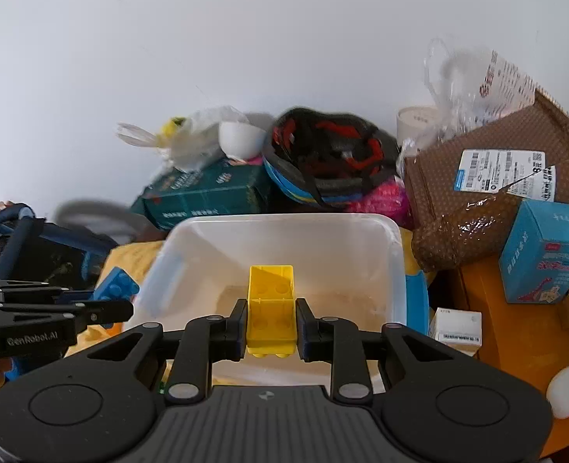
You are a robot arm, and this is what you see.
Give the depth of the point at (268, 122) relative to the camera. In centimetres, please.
60.9 cm
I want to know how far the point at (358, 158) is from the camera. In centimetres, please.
57.8 cm
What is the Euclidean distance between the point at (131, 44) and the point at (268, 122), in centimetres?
38.8 cm
